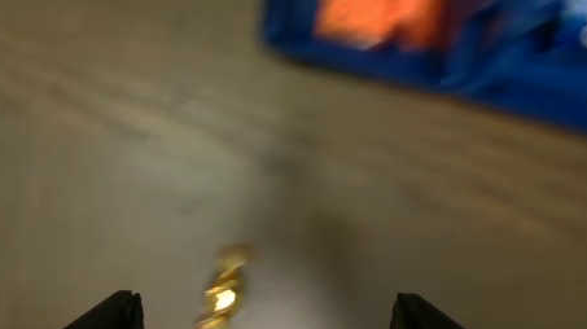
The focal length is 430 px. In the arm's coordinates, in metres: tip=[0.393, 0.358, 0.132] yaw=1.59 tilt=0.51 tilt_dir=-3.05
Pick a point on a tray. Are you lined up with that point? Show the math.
Tray: pixel (482, 70)
Going straight down, the gripper lands at: (285, 223)
Error right in the image ≈ 0.095 m
Error up in the image ≈ 0.080 m
Image right, in the arm's axes = (cos(yaw), sin(yaw)) = (cos(1.59), sin(1.59)) = (-0.019, 1.000)
Image up, in the arm's axes = (-sin(yaw), cos(yaw)) = (-1.000, -0.019)
Move = error right * image right + error up * image up = 0.095 * (-0.019, 1.000) + 0.080 * (-1.000, -0.019) = (-0.082, 0.093) m
Target = tip + move = (0.393, 0.358) + (-0.082, 0.093) = (0.311, 0.451) m
Distance to move = sqrt((-0.082)^2 + 0.093^2) = 0.124 m
Lined up (within 0.02 m)? 0.124 >= 0.02, so no
